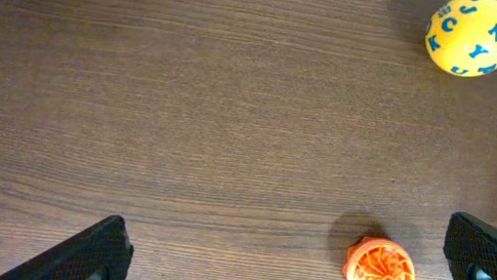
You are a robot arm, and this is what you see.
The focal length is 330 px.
Question: In the image, to point at the orange toy, up or down for the end effector?
Answer: Down.

Question: Along the direction of approach, how far does the orange toy lie ahead of the tips (centimeters)? A rough figure will do.
Answer: 10 centimeters.

Question: Looking at the image, how far left or right of the fingertips is the orange toy (centimeters)? A rough figure will do.
Answer: Right by 7 centimeters.

